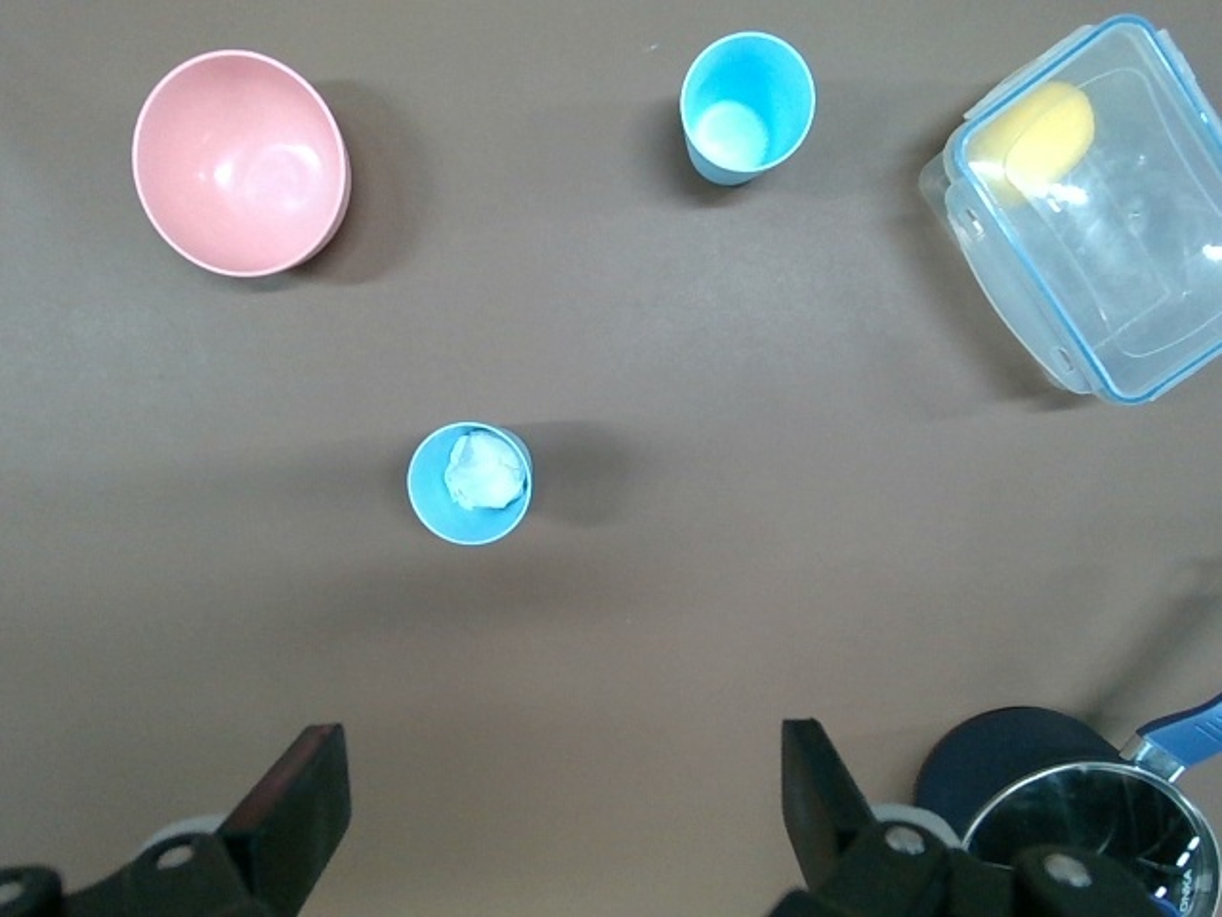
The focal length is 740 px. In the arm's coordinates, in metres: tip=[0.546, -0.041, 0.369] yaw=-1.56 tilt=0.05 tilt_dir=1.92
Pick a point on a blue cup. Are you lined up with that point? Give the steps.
Blue cup: pixel (464, 526)
Going straight down, the gripper lands at: (619, 476)
Offset right in the picture ≈ -0.102 m
Offset up in the picture ≈ -0.027 m
Picture right, in the arm's axes = (cos(yaw), sin(yaw)) = (cos(-1.56), sin(-1.56)) = (0.011, -1.000)
Picture up, in the arm's axes = (-sin(yaw), cos(yaw)) = (1.000, 0.011)
Move = offset right × picture right + offset up × picture up = -0.102 × (0.011, -1.000) + (-0.027) × (1.000, 0.011) = (-0.028, 0.102) m
Goal = tip + move = (0.546, -0.041) + (-0.028, 0.102) = (0.518, 0.061) m
Length of the move = √((-0.028)² + 0.102²) = 0.106 m
Lined up (within 0.02 m)? 0.106 ≥ 0.02, so no
